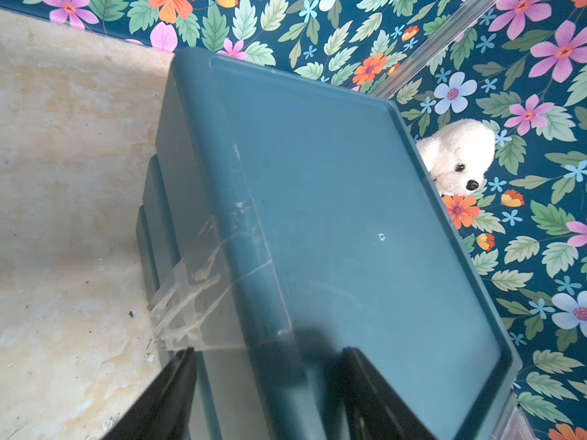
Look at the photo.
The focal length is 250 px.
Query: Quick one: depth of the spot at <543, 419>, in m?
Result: 0.600 m
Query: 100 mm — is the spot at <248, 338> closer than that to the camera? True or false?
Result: True
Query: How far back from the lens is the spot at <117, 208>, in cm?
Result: 26.4 cm
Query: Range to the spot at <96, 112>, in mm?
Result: 289 mm
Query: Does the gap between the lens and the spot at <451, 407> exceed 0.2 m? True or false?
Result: False
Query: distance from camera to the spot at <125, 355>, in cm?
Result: 22.3 cm
